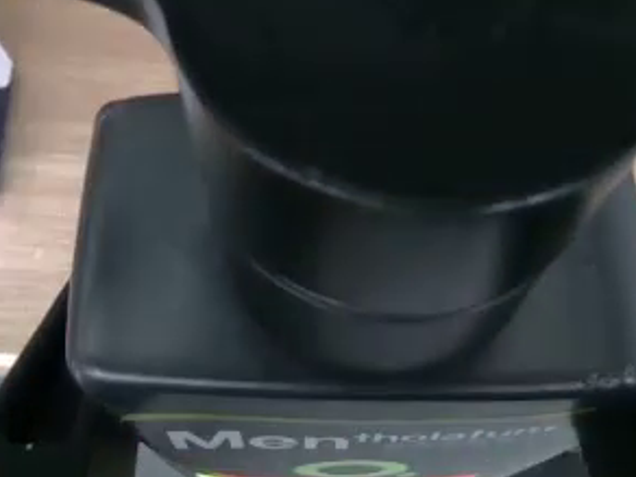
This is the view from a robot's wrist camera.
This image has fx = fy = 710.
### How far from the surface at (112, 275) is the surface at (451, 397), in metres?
0.038

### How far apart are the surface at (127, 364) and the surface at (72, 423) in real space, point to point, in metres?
0.018

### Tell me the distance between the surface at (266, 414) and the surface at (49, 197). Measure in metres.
0.421

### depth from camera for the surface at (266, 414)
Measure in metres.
0.079

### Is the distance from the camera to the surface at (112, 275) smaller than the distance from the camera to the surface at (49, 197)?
yes

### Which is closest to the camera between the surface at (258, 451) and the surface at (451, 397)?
surface at (451, 397)

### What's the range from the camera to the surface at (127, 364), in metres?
0.072

